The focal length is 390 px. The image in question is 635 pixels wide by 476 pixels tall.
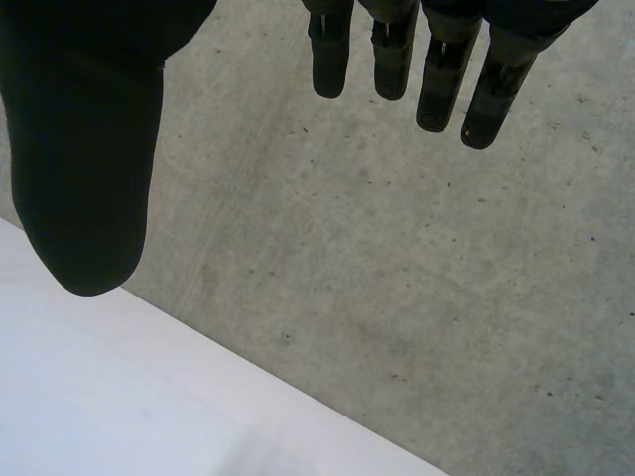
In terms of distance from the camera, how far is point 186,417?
1.679ft

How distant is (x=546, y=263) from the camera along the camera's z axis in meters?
0.624

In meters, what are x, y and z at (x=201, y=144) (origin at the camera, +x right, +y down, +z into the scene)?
(-0.207, -0.167, 0.721)

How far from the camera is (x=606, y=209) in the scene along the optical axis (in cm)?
60.2

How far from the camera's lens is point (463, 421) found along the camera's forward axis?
26.12 inches

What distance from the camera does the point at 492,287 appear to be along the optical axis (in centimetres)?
64.2

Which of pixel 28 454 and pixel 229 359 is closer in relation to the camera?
pixel 28 454

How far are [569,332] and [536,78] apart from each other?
16.06 inches

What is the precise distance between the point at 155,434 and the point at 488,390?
52.0 centimetres

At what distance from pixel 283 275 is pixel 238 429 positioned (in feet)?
0.869

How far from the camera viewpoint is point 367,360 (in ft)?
2.256

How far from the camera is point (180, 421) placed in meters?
0.499

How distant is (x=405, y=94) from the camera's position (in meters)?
0.647

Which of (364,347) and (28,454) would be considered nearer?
(28,454)

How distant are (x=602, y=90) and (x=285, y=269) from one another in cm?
58.1

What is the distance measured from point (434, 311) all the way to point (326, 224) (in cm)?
23.6

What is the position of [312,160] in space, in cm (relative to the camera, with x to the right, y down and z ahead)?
(-0.3, -13.1, 68.6)

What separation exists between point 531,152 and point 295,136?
388mm

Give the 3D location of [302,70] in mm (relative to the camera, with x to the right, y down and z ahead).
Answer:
(-21, -286, 680)

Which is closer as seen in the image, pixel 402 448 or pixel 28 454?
pixel 28 454

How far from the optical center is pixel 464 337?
0.656m
